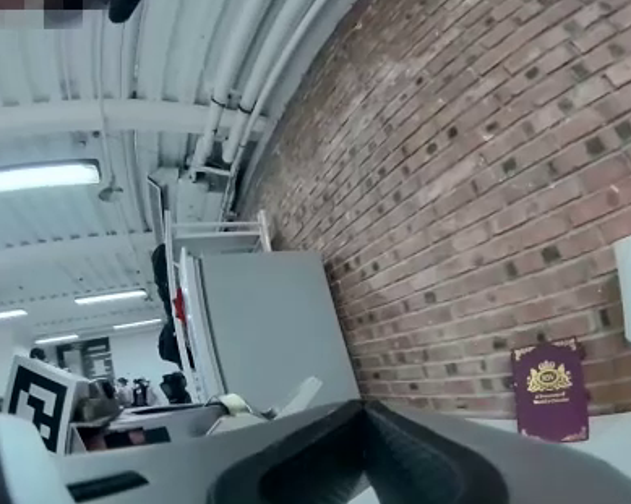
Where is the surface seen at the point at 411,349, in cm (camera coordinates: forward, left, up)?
(74.1, -31.8, -33.0)

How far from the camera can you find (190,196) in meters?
2.179

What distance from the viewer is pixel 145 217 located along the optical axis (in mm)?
2806

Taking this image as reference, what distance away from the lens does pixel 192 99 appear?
5.412 feet

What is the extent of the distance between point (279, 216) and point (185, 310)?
34.98 inches

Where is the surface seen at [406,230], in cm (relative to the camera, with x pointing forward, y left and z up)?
(75.2, -29.0, 7.3)

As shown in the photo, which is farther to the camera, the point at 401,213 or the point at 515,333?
the point at 401,213

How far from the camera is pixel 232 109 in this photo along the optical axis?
5.160 feet

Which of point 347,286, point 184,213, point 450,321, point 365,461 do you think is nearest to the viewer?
point 365,461

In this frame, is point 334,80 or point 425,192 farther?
point 334,80

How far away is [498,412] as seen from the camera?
18.23 inches

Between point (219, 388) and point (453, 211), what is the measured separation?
0.872m

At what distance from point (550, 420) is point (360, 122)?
3.638 feet

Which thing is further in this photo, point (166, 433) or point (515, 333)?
point (515, 333)

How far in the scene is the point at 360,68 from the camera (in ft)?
2.974

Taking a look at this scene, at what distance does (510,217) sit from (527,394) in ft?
1.372

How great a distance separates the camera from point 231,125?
166.4 cm

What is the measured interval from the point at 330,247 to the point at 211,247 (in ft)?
2.884

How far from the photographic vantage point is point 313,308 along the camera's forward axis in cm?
96.2

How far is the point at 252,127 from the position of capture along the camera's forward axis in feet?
5.037

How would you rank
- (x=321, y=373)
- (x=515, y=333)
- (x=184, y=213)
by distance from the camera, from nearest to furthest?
(x=515, y=333) → (x=321, y=373) → (x=184, y=213)

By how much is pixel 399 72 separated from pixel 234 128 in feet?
3.775

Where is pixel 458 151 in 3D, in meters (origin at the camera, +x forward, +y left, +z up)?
(0.585, -0.381, 0.290)
